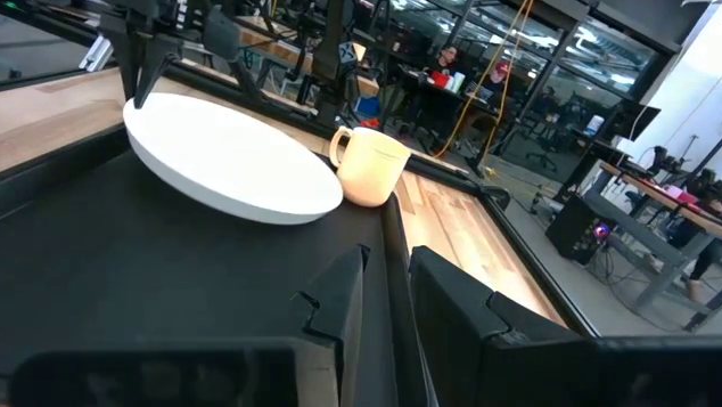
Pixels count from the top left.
(1) Which has the larger depth value, the spot at (183, 16) or the spot at (598, 51)? Reply in plain English.
Solution: Of the spot at (183, 16) and the spot at (598, 51), the camera is farther from the spot at (598, 51).
(2) Does the gap between the lens and the spot at (376, 179) exceed 30 cm?
Solution: yes
(3) Which is the closer of the two, the spot at (121, 292) or the spot at (514, 146)? Reply in plain English.
Solution: Comparing the spot at (121, 292) with the spot at (514, 146), the nearer to the camera is the spot at (121, 292).
(4) Give the 3D distance separating the spot at (514, 146) and the spot at (122, 56). No need to be exact. Reply in plain English.
Solution: The straight-line distance between the spot at (514, 146) and the spot at (122, 56) is 457 cm.
(5) What depth would a depth sensor at the camera report for the spot at (370, 382)? No need to be exact. Reply in plain English.
Solution: The range from the camera to the spot at (370, 382) is 28 cm.
(6) How long would a straight line from the spot at (598, 51) to the spot at (183, 16) be? No need to be exact. Reply in plain English.
Solution: Straight-line distance, the spot at (598, 51) to the spot at (183, 16): 497 cm.
